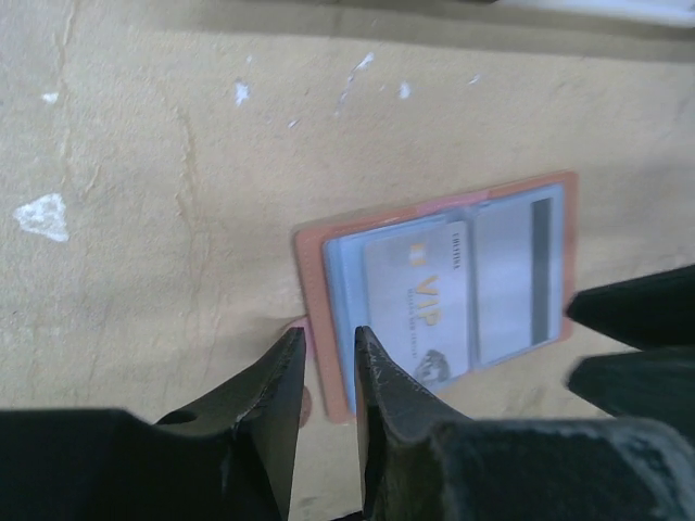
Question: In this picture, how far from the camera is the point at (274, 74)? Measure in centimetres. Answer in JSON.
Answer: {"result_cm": 16.5}

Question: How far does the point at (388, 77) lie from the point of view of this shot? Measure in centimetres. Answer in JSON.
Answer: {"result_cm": 18.2}

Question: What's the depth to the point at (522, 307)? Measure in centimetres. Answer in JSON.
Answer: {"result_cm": 24.1}

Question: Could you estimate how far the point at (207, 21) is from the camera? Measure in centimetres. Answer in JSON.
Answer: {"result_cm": 15.2}

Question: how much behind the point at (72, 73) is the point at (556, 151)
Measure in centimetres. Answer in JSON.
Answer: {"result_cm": 8.4}

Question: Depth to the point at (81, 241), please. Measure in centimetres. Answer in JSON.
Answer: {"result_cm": 15.7}

